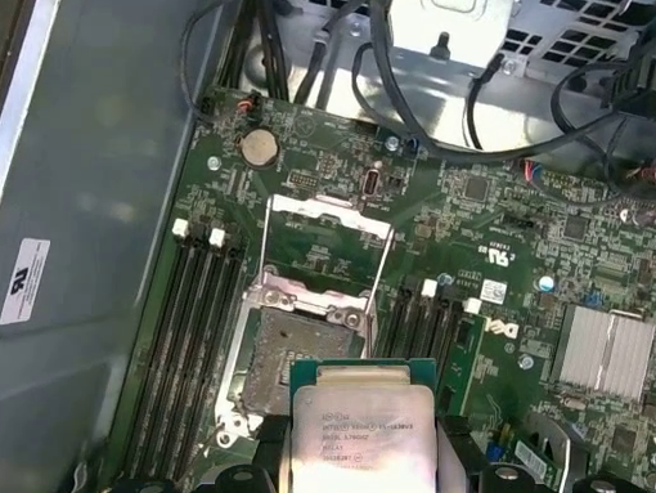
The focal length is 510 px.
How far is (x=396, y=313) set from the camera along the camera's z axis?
0.275 meters

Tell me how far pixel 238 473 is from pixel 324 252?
0.583 ft

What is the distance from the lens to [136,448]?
0.281 m

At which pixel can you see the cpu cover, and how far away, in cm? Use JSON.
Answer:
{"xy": [327, 245], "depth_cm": 28.4}

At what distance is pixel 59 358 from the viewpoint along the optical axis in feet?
0.707

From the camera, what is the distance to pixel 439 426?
14.9 cm

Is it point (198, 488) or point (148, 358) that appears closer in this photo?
point (198, 488)

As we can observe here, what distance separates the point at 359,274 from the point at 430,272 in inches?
1.53

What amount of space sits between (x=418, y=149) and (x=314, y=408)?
0.174 meters

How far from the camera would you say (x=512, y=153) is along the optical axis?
0.897ft

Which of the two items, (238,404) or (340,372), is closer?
(340,372)

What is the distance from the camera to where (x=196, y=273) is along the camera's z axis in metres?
0.282

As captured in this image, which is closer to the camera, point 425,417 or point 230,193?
point 425,417

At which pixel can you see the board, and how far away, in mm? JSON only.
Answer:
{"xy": [513, 259], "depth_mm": 280}

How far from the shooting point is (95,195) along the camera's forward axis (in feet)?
0.678

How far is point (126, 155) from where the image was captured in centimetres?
22.3

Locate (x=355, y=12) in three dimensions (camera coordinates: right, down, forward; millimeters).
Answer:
(16, -137, 295)

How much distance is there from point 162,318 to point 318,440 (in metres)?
0.158

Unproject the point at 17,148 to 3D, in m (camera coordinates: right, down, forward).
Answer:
(-0.086, -0.027, 0.141)
